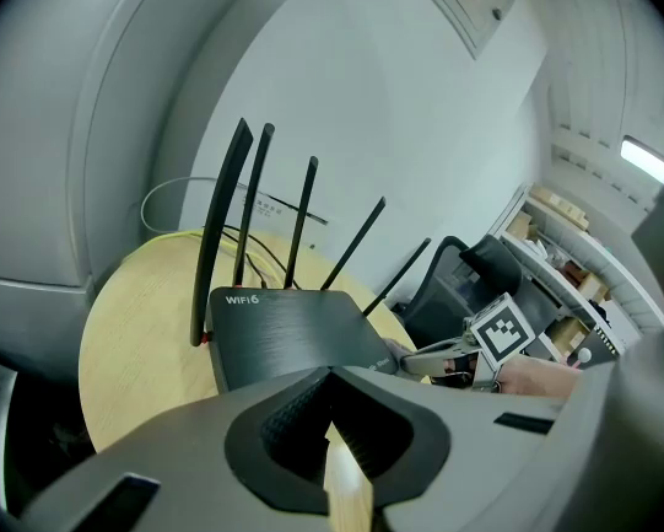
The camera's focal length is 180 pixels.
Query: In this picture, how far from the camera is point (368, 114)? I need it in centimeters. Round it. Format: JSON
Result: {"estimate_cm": 42}
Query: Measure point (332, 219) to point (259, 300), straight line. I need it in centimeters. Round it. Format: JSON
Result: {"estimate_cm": 42}
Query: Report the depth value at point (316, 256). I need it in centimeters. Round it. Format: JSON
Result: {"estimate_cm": 54}
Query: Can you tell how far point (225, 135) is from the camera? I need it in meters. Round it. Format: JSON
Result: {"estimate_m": 0.34}
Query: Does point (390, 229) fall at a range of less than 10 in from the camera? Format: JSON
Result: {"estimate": false}
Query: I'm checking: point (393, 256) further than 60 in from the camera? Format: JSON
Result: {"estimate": false}
